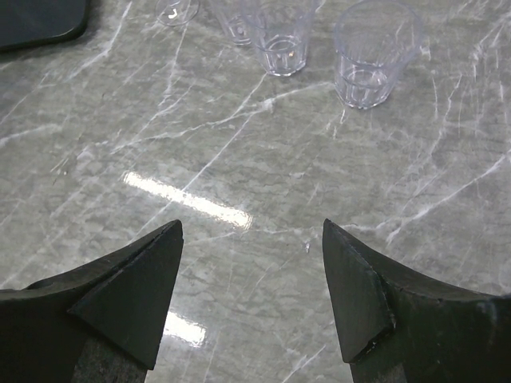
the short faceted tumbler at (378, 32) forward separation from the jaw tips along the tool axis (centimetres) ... 30.0
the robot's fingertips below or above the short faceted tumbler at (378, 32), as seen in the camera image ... below
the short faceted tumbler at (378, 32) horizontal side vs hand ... right
